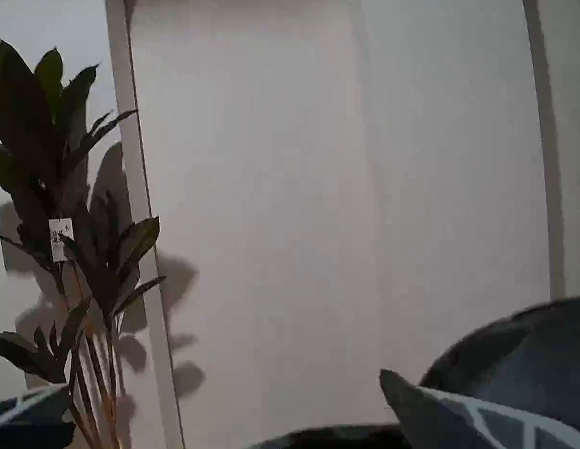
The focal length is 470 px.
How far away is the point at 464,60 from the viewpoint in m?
1.426

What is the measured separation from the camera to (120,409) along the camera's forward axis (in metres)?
1.500

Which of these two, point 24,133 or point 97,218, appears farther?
point 97,218

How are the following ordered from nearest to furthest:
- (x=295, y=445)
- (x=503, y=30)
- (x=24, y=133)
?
(x=295, y=445) → (x=24, y=133) → (x=503, y=30)

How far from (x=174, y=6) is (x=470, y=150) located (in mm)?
1113

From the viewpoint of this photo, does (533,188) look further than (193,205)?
No

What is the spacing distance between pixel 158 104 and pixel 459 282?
3.862 feet

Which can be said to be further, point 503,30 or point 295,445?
point 503,30

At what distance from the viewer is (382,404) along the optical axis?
1.683 meters

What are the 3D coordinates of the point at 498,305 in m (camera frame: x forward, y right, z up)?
(1.461, 0.653, -0.246)

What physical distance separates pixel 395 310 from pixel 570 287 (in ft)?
2.254

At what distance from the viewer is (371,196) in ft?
5.383

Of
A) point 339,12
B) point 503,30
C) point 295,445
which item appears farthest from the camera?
point 339,12

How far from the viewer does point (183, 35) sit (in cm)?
163.0

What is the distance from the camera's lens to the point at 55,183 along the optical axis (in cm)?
131.4

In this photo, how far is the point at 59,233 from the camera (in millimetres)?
1297

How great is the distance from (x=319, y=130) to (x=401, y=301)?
0.636 metres

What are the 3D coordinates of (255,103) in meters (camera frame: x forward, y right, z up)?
(1.638, -0.113, 0.425)

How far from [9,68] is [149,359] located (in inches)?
38.45

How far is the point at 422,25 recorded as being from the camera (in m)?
1.424

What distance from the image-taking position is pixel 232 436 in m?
1.706

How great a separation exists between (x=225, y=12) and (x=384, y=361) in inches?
52.95

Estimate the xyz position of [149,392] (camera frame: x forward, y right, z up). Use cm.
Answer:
(150.2, -47.1, -56.9)
